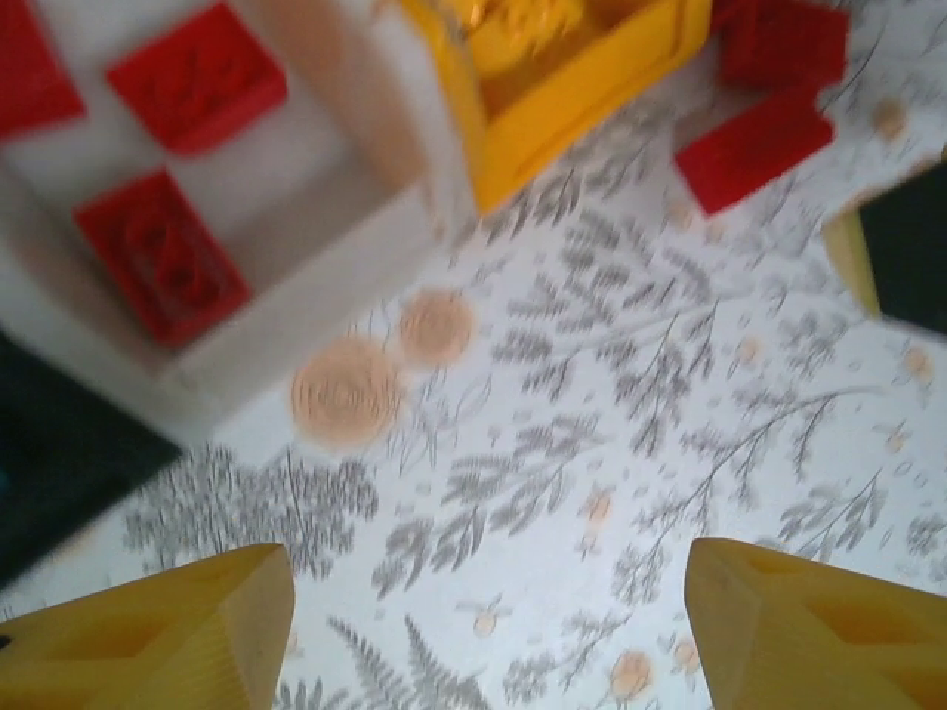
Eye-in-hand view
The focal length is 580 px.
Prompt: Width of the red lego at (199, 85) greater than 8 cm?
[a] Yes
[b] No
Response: [b]

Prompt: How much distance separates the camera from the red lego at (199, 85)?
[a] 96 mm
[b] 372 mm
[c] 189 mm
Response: [c]

